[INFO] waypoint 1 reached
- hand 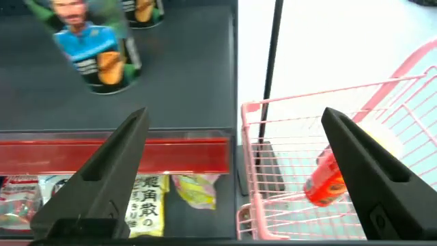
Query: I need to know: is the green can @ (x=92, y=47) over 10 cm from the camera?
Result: Yes
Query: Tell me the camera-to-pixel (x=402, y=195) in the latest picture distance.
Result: About 7.0 cm
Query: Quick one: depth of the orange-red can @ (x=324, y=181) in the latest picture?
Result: About 42.8 cm
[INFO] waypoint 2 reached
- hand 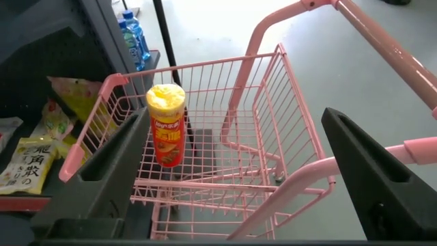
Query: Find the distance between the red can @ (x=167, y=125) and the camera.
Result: About 42.2 cm
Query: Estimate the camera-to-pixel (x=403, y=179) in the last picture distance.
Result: About 7.8 cm
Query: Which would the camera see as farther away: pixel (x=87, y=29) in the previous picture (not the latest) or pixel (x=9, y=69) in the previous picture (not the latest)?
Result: Pixel (x=9, y=69) in the previous picture (not the latest)
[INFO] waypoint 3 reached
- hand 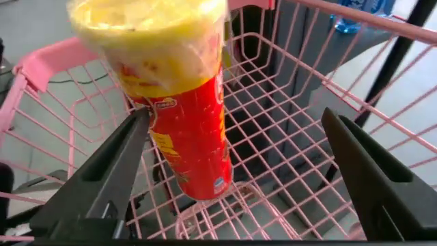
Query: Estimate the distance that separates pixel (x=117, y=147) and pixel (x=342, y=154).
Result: About 10.2 cm
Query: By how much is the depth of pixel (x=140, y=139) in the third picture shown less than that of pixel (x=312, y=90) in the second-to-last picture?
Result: 159.0 cm
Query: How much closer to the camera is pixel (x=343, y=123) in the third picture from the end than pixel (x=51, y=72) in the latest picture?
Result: 14.8 cm
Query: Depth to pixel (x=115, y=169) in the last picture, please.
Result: About 8.5 cm
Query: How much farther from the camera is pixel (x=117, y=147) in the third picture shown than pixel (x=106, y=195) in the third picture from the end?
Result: 2.1 cm
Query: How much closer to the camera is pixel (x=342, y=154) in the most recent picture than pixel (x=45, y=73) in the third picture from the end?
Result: 17.3 cm
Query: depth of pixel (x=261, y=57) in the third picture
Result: About 42.4 cm
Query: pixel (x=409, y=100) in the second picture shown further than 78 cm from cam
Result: Yes
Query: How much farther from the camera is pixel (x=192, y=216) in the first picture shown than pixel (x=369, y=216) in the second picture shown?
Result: 47.1 cm
